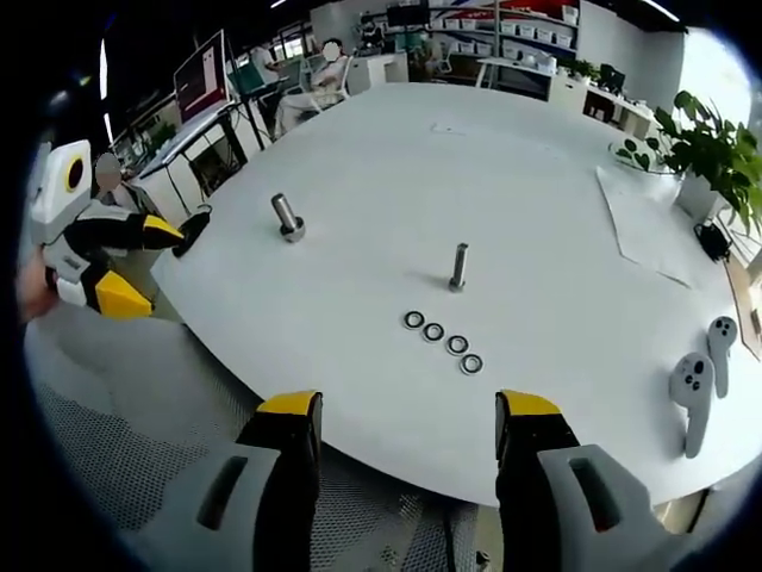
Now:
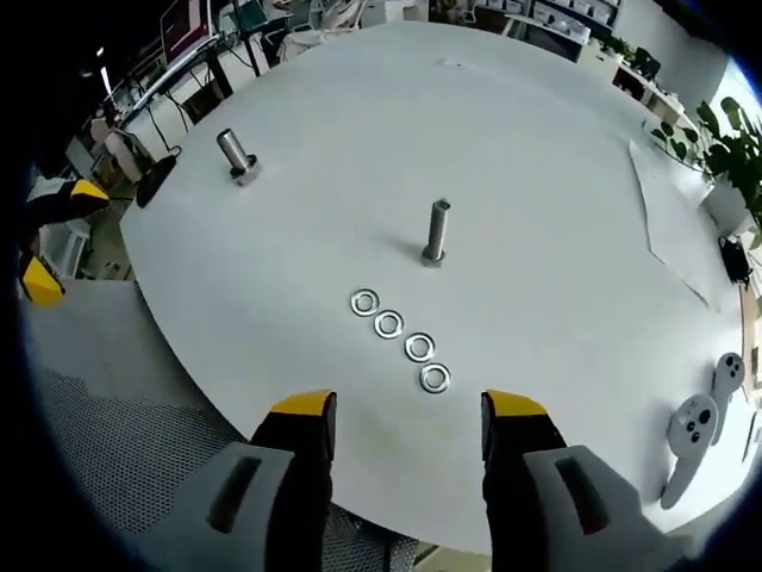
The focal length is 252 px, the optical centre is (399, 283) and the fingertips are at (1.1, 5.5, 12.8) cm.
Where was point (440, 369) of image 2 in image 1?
[474, 359]
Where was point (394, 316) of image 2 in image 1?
[436, 327]
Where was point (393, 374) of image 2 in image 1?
[440, 365]
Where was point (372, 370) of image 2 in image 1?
[425, 365]
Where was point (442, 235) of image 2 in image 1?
[463, 268]
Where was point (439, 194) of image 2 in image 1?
[458, 239]
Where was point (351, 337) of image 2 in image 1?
[406, 345]
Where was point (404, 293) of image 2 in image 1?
[442, 311]
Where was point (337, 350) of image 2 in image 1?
[397, 355]
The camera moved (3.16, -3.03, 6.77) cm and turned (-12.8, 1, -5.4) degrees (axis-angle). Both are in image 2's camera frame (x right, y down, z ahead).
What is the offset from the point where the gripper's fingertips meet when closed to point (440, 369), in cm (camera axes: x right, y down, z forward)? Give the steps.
Match in image 1: (474, 359)
Lens distortion: small
With the camera's turn undone = (474, 359) rotated by (12.8, -1, 5.4) degrees = (462, 307)
Shift in y = 307 - 369 = -62 px
Pixels from centre = 307 - 283 = 24 px
Depth = (focal length · move down - pixels from centre · move ahead) / shift = (252 · (-3.03) - 24 · 6.77) / (-62) = (-763.56 - 162.48) / (-62) = -926.04 / (-62) = 14.9 cm
Right of the camera ≈ 2.6 cm
Down from the camera ≈ 5.4 cm
From the fingertips = (right, down, depth) - fingertips = (2.6, 5.4, 14.9) - (1.1, 5.5, 12.8) = (1.5, -0.1, 2.1) cm
If I closed now, would that point be between the fingertips? no
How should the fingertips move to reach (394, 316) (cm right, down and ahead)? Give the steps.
Match in image 1: (436, 327)
Lens distortion: small
With the camera's turn undone = (436, 327) rotated by (12.8, -1, 5.4) degrees = (429, 273)
Shift in y = 273 - 316 = -43 px
Pixels from centre = 273 - 283 = -10 px
Depth = (focal length · move down - pixels from centre · move ahead) / shift = (252 · (-3.03) - (-10) · 6.77) / (-43) = (-763.56 - (-67.7)) / (-43) = -695.86 / (-43) = 16.2 cm
Right of the camera = (x - centre x) · depth / focal length = (394 - 399) · 16.2 / 252 = -0.3 cm
Down from the camera = (y - centre y) · depth / focal length = (316 - 283) · 16.2 / 252 = 2.1 cm
From the fingertips = (right, down, depth) - fingertips = (-0.3, 2.1, 16.2) - (1.1, 5.5, 12.8) = (-1.4, -3.4, 3.4) cm
If I closed now, would that point be between the fingertips? no
